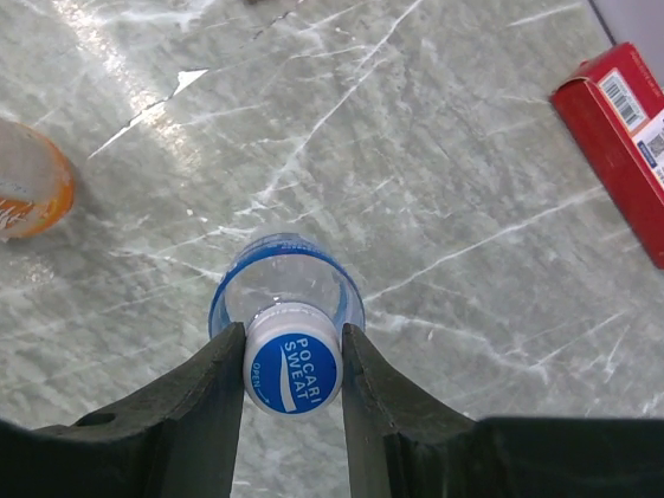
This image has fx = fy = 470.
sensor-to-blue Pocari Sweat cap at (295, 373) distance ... 5 in
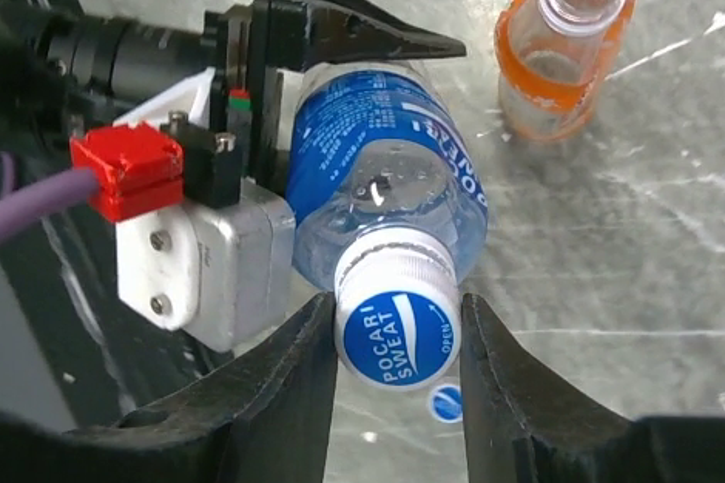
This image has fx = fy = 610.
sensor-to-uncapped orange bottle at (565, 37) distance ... 9 in
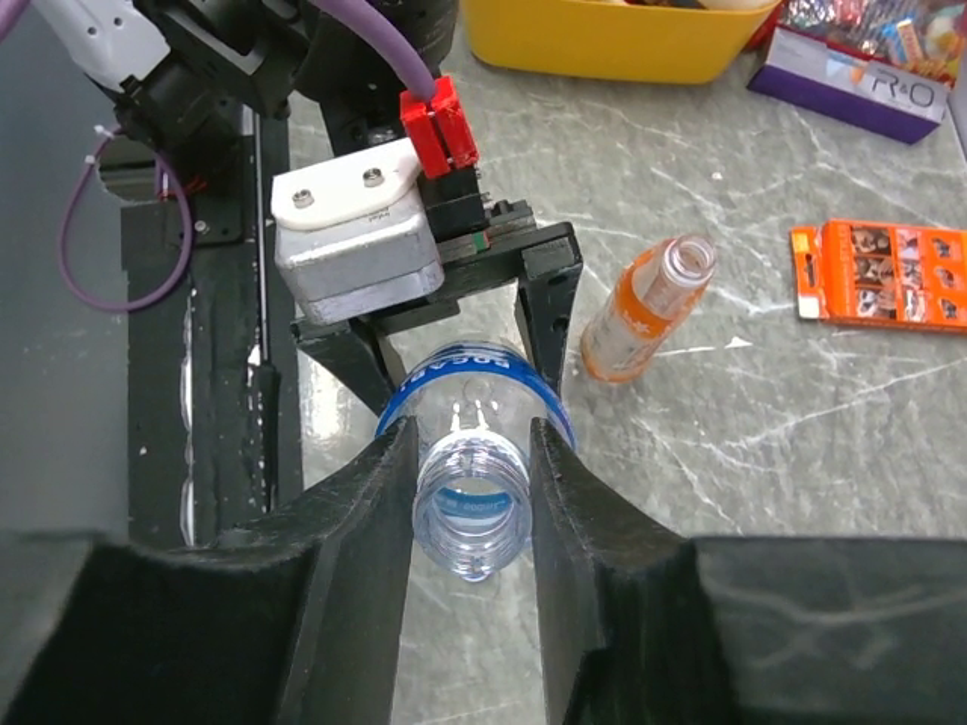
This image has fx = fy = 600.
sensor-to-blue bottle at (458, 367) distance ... 7 in
